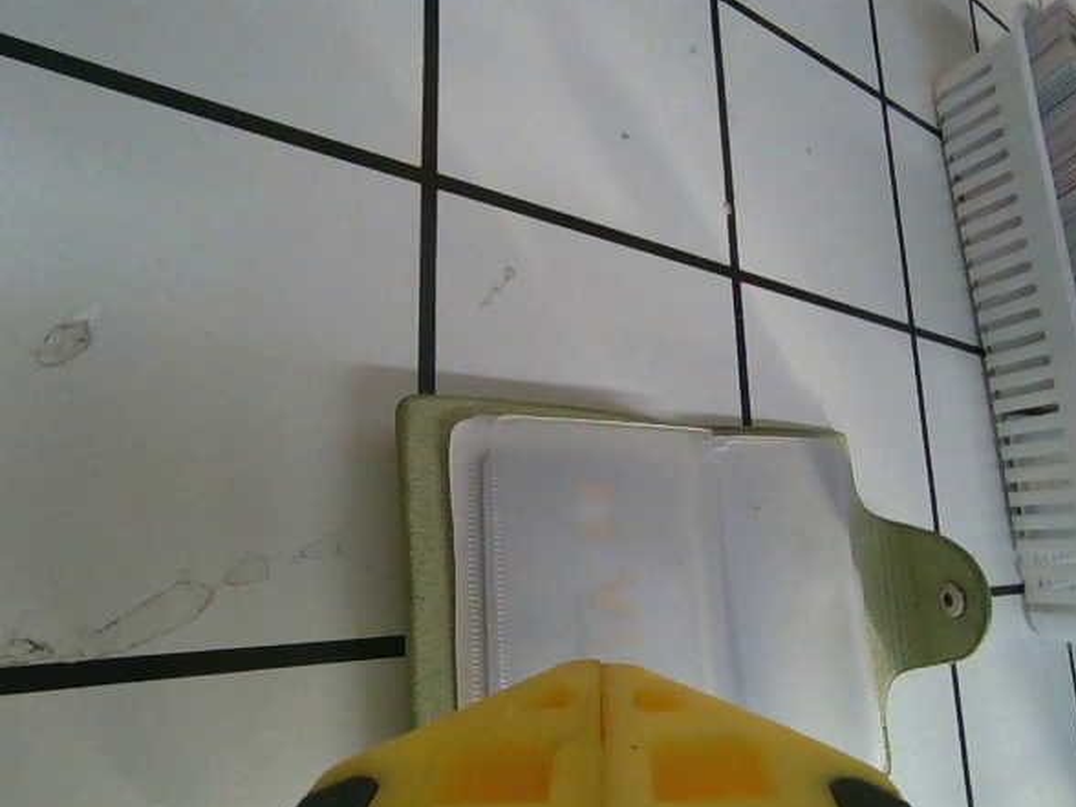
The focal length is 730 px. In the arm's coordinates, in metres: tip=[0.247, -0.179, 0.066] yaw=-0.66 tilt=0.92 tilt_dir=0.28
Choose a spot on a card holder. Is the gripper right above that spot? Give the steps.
Card holder: pixel (677, 581)
Going straight down, the gripper lands at: (427, 676)
Gap right in the image ≈ 0.058 m
Gap up in the image ≈ 0.018 m
Image right, in the arm's axes = (cos(yaw), sin(yaw)) = (cos(-0.66), sin(-0.66)) = (0.790, -0.613)
Image up, in the arm's axes = (-sin(yaw), cos(yaw)) = (0.613, 0.790)
Move = gap right · image right + gap up · image up = 0.058 · (0.790, -0.613) + 0.018 · (0.613, 0.790) = (0.057, -0.021) m
Goal = tip + move = (0.247, -0.179) + (0.057, -0.021) = (0.304, -0.200) m
Distance to move = √(0.057² + (-0.021)²) = 0.061 m
Lined up (within 0.02 m)? 0.061 ≥ 0.02, so no
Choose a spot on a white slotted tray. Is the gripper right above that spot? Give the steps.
White slotted tray: pixel (1025, 416)
Going straight down, the gripper lands at: (427, 676)
Gap right in the image ≈ 0.245 m
Gap up in the image ≈ 0.087 m
Image right, in the arm's axes = (cos(yaw), sin(yaw)) = (cos(-0.66), sin(-0.66)) = (0.790, -0.613)
Image up, in the arm's axes = (-sin(yaw), cos(yaw)) = (0.613, 0.790)
Move = gap right · image right + gap up · image up = 0.245 · (0.790, -0.613) + 0.087 · (0.613, 0.790) = (0.247, -0.081) m
Goal = tip + move = (0.247, -0.179) + (0.247, -0.081) = (0.494, -0.260) m
Distance to move = √(0.247² + (-0.081)²) = 0.260 m
Lined up (within 0.02 m)? 0.260 ≥ 0.02, so no
